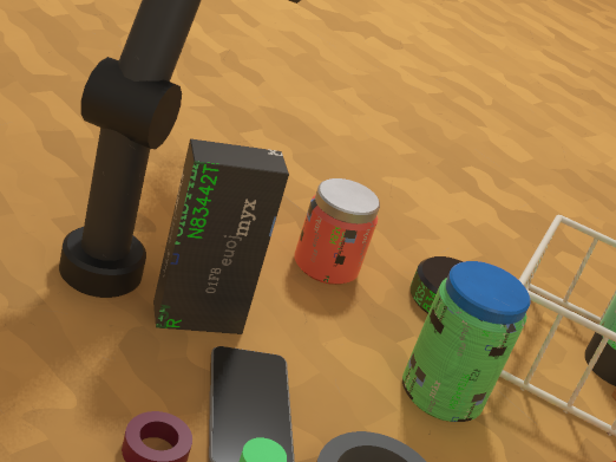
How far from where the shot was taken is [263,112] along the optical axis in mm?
1367

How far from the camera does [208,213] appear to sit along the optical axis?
85.7cm

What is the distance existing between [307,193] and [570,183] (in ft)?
1.50

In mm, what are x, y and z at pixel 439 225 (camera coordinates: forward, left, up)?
(1232, -168, 8)

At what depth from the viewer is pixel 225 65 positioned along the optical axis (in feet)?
4.82

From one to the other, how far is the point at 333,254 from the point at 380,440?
249 millimetres

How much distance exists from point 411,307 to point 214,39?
2.199ft

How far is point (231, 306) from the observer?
0.92m

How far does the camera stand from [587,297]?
1.18 meters

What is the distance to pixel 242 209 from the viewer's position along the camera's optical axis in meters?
0.86

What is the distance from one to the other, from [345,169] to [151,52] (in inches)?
19.44

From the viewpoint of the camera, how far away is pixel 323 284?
1.06 m

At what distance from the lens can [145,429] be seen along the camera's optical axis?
795 mm

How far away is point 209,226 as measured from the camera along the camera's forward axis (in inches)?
34.07

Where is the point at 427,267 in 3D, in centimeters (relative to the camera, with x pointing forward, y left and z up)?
(107.3, -13.3, -4.1)

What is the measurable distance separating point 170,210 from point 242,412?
325 mm

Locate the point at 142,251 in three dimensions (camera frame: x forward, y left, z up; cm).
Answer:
(95.9, 16.5, -2.0)
